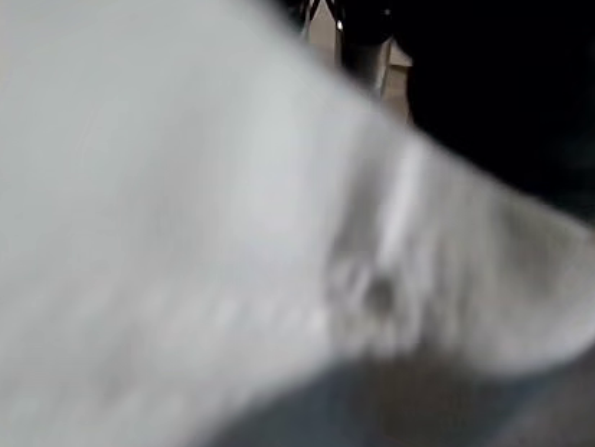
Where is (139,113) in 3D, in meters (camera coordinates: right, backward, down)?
(-0.029, -0.084, -0.020)

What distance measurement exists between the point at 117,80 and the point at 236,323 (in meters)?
0.05

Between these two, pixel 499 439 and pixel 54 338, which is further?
pixel 499 439

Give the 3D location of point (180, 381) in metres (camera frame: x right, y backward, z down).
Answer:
(-0.022, -0.082, 0.029)

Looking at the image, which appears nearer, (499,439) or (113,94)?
(113,94)

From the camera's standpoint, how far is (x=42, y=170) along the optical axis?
8.0cm

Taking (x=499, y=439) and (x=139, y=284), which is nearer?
(x=139, y=284)

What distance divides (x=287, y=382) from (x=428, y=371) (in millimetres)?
28

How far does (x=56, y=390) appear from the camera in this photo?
0.08 meters

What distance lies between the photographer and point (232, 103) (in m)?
0.09

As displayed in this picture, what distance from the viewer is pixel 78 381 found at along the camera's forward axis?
0.257 ft

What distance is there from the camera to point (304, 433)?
0.09 metres

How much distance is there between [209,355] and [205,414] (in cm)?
1.1

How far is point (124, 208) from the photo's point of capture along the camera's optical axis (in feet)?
0.27

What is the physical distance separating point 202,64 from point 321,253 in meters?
0.04

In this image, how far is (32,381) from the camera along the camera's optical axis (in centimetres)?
7.7

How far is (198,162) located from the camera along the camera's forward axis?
84 millimetres

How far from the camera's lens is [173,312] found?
0.08m

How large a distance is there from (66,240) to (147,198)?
0.02 meters

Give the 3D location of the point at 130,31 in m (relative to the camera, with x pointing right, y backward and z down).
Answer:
(-0.031, -0.087, -0.036)
